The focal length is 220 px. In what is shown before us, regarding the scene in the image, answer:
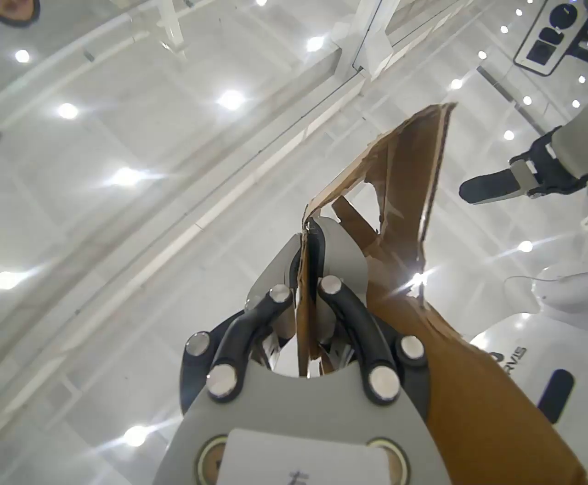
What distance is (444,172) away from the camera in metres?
3.979

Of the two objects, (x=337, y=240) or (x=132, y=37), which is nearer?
(x=337, y=240)

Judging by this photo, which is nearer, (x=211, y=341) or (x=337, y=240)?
(x=211, y=341)

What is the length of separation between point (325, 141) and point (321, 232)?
4585 mm

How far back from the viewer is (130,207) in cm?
336.6

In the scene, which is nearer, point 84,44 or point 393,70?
point 84,44

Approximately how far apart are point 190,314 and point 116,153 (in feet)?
9.276

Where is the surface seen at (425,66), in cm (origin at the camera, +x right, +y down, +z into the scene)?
(256.7, -346.2, 449.5)

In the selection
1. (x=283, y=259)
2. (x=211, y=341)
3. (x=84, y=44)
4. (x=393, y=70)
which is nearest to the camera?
(x=211, y=341)

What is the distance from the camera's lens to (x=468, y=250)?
12.069ft

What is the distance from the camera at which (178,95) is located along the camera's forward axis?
137.04 inches

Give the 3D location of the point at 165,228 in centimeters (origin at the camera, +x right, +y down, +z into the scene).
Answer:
(-219.0, -3.4, 342.8)

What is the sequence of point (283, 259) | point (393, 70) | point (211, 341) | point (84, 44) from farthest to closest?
point (393, 70)
point (84, 44)
point (283, 259)
point (211, 341)

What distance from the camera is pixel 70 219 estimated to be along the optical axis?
10.070 ft

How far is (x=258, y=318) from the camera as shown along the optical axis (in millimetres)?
76

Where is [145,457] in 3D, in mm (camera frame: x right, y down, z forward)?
(-2595, 3708, 3121)

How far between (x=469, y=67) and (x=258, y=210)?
5.243 m

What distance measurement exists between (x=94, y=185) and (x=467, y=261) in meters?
6.137

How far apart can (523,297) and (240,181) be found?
5.010 metres

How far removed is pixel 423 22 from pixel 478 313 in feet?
19.406

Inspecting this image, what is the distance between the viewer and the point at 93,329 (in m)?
3.178

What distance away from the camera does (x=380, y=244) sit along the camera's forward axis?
15.8 centimetres

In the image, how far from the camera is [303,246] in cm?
11.1
